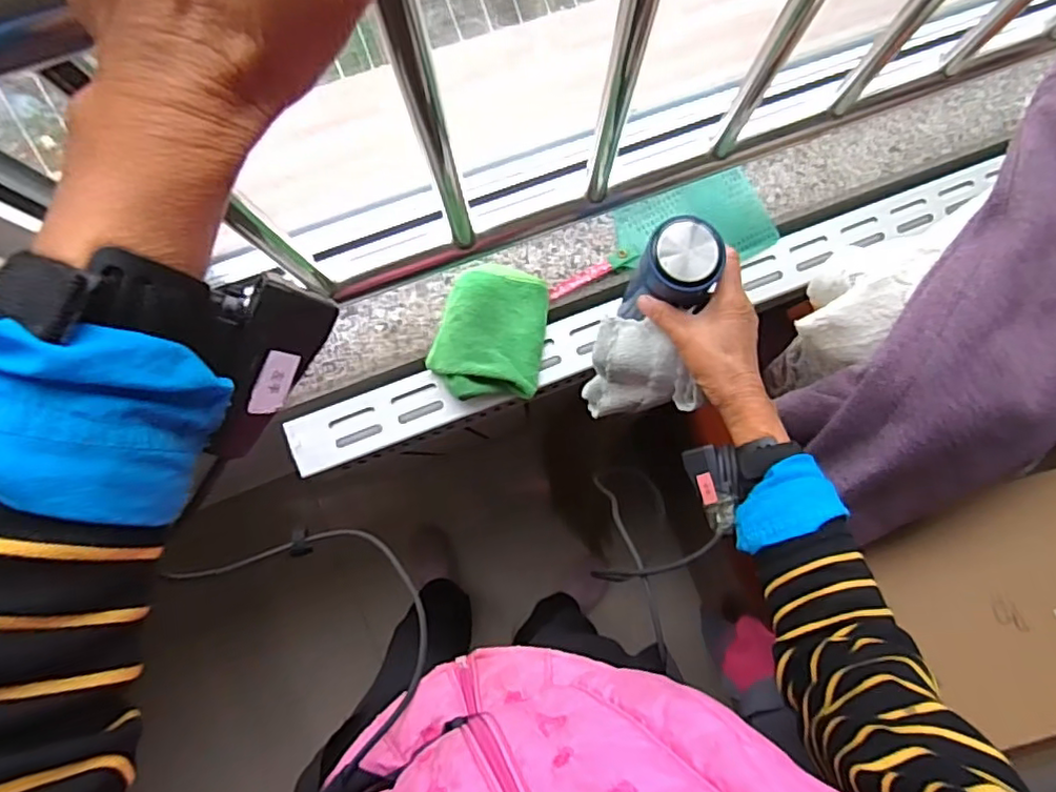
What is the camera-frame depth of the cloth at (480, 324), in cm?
67.0
